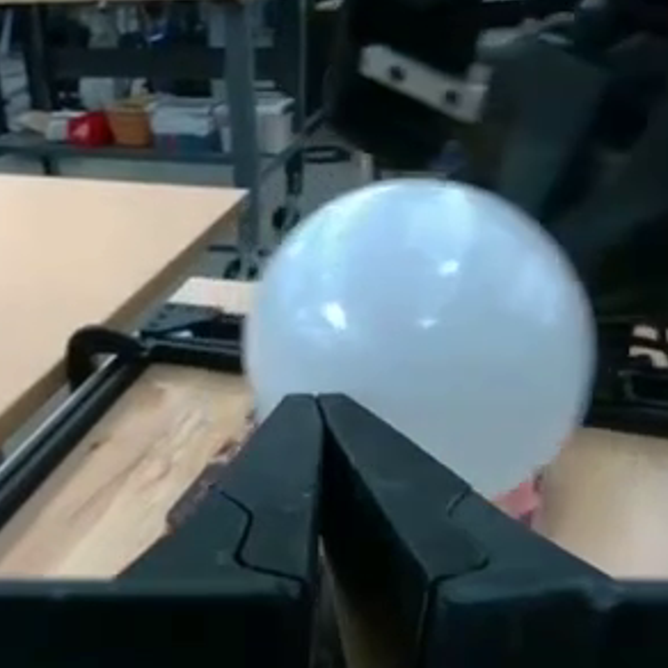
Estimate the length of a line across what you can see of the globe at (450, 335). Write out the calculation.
Physical span: about 5.7 cm
Opposite edges: (266, 268), (591, 387)
Span in the image = sqrt((591 - 266)^2 + (387 - 268)^2) = 346 px
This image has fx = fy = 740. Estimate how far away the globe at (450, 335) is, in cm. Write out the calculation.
Depth = focal length * physical span / span in the image = 740 * 5.7 / 346 = 12.2 cm
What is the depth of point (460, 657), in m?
0.05
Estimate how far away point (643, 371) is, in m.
0.57
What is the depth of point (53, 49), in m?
3.16
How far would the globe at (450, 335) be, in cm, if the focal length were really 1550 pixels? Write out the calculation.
Depth = focal length * physical span / span in the image = 1550 * 5.7 / 346 = 25.5 cm
